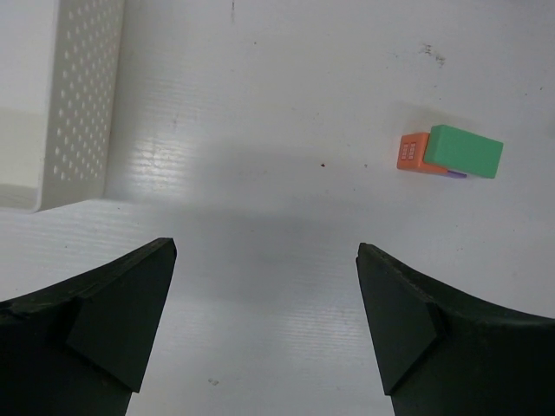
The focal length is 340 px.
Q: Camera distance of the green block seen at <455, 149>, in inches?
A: 10.2 in.
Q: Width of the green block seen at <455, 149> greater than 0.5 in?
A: Yes.
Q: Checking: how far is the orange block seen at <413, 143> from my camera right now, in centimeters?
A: 27.9 cm.
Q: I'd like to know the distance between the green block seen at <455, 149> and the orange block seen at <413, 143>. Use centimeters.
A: 3.3 cm.
